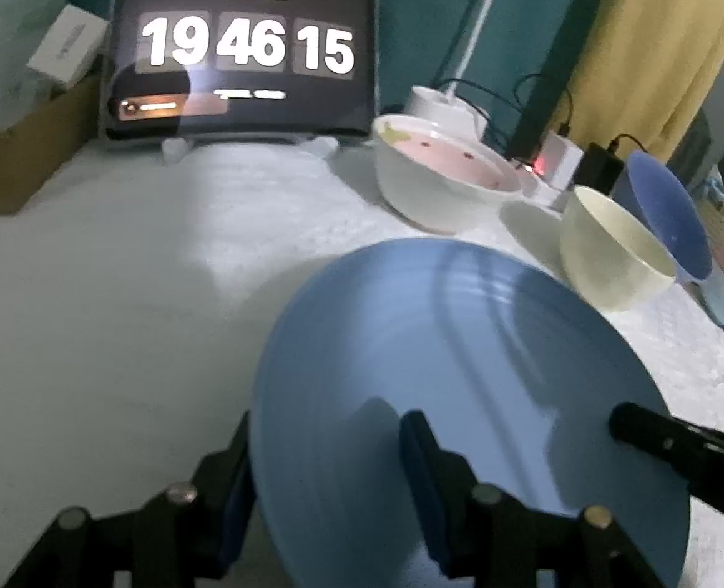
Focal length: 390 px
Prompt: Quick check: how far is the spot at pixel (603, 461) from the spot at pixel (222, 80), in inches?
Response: 14.0

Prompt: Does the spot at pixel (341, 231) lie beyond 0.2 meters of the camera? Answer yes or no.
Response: Yes

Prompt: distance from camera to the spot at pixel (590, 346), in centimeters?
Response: 17.8

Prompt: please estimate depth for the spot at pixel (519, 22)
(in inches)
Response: 12.9

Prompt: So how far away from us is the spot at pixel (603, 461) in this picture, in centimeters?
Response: 13.7

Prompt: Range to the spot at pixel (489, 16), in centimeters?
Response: 31.2

